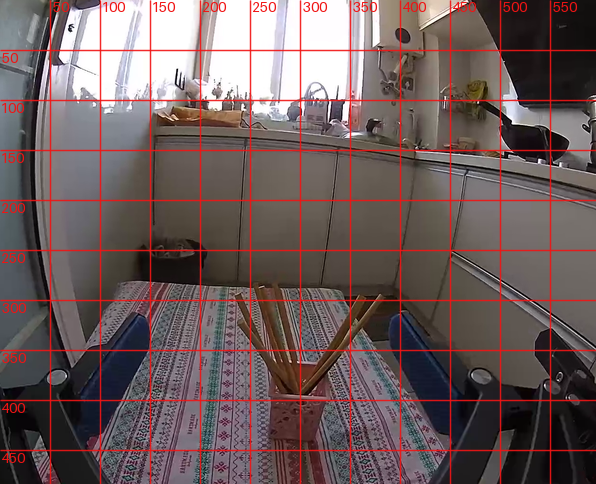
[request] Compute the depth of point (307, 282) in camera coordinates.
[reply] 143.3 centimeters
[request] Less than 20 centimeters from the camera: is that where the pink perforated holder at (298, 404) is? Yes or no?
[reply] no
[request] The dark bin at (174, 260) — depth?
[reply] 102.2 centimeters
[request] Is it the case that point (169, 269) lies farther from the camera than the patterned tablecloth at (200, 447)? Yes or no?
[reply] yes
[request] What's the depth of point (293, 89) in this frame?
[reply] 177.7 centimeters
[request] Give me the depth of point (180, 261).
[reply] 103.1 centimeters
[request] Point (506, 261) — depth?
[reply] 76.2 centimeters
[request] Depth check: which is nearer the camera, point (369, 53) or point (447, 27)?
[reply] point (447, 27)
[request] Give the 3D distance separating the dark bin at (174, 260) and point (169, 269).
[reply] 4.1 centimeters
